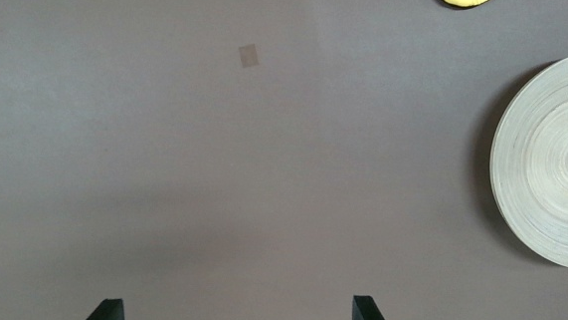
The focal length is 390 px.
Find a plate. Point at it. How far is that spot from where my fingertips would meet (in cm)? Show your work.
Where the fingertips would meet: pixel (240, 305), depth ≈ 16.4 cm
Plate: pixel (534, 164), depth ≈ 52.5 cm
Forward = object depth - fingertip depth = 52.5 - 16.4 = 36.1 cm
Right of the fingertips ≈ 38.2 cm
Down from the fingertips ≈ -5.4 cm
Straight-line distance = √(forward² + right² + down²) = √(36.1² + 38.2² + (-5.4)²) = 52.8 cm
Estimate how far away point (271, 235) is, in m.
0.573
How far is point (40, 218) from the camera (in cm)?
58.8
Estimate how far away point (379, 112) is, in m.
0.547
